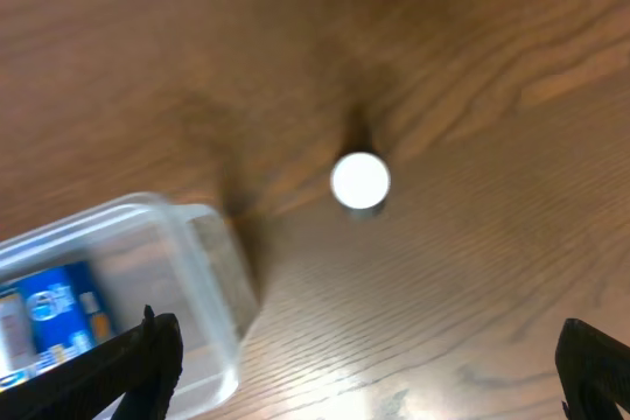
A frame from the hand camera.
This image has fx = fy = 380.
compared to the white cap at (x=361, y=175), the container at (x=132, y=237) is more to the left in this shot.
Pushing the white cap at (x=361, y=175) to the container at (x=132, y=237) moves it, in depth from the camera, farther
